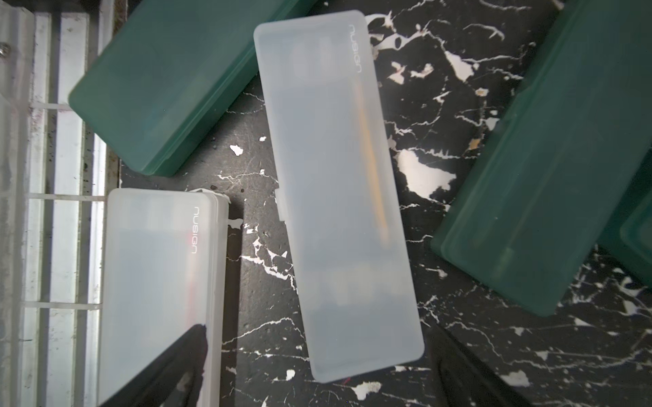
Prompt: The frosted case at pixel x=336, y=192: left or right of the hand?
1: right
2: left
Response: 1

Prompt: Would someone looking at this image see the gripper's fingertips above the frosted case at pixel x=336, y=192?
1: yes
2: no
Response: 2

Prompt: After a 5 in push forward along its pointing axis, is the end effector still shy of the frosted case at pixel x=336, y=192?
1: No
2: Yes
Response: 1

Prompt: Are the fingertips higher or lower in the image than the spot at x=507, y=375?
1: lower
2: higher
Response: 2

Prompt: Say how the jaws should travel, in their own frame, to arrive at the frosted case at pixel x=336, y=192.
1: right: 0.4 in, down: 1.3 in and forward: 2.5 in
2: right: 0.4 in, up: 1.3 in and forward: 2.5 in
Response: 2

